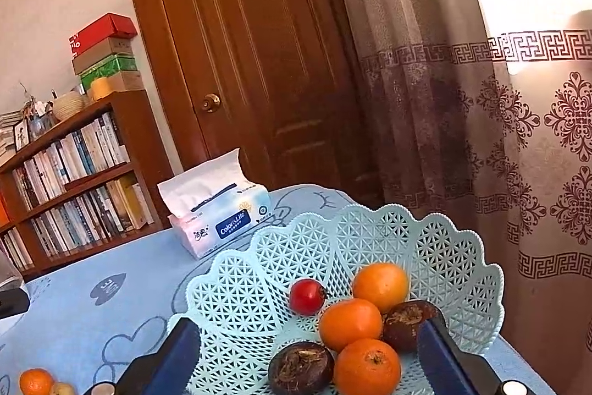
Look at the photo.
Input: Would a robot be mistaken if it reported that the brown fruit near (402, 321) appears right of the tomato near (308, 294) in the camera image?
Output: no
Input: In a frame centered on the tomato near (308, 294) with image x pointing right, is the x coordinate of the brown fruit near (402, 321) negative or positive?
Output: positive
